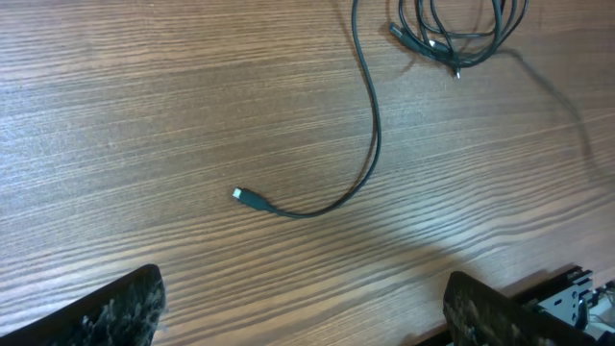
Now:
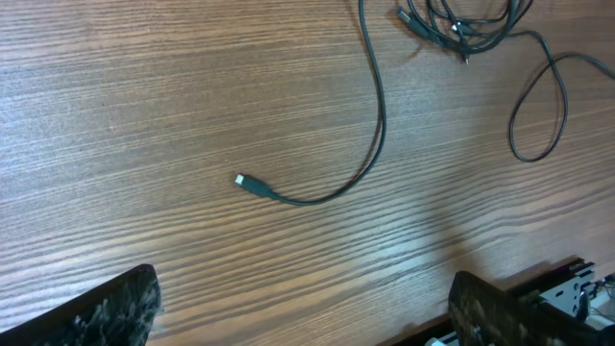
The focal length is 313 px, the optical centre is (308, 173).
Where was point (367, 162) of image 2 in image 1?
[363, 175]
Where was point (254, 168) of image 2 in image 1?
[251, 182]
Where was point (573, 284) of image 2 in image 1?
[571, 293]
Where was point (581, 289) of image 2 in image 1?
[580, 297]
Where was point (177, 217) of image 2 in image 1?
[175, 231]
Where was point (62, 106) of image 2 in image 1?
[63, 124]
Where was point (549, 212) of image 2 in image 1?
[545, 221]
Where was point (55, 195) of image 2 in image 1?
[54, 211]
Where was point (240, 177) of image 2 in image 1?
[238, 191]
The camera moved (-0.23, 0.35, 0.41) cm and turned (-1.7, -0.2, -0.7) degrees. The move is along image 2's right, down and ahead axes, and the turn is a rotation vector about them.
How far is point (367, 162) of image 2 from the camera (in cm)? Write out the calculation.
Same point in image 1: (363, 175)
Lens distortion: small
Corrected for the turn = (363, 175) rotated by (1.7, 0.2, 0.7) degrees = (364, 166)
Disparity in y = 166 − 162 = 4 px, too small to triangulate
Depth by eye ≈ 31.7 cm
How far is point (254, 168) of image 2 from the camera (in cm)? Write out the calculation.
Same point in image 1: (251, 182)
Lens distortion: small
Corrected for the turn = (251, 182) rotated by (1.7, 0.2, 0.7) degrees = (252, 172)
Disparity in y = 172 − 168 = 4 px, too small to triangulate
Depth by eye ≈ 27.8 cm
